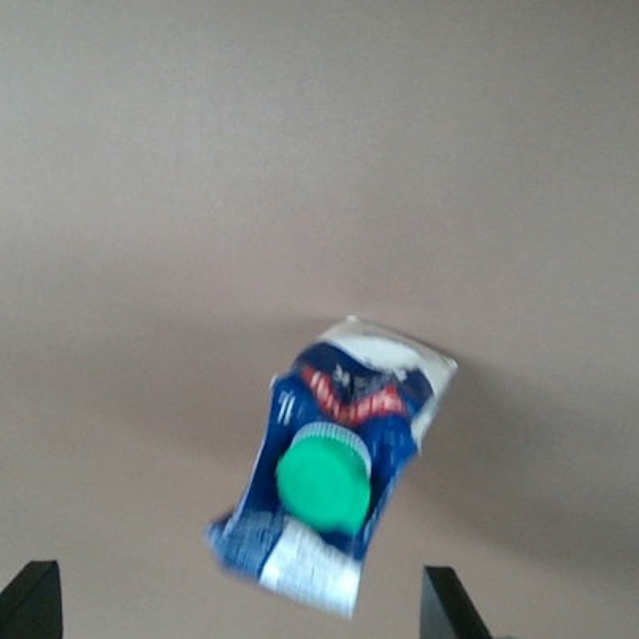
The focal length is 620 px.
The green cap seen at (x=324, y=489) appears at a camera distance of 22 cm.
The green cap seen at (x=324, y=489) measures 3 cm across.
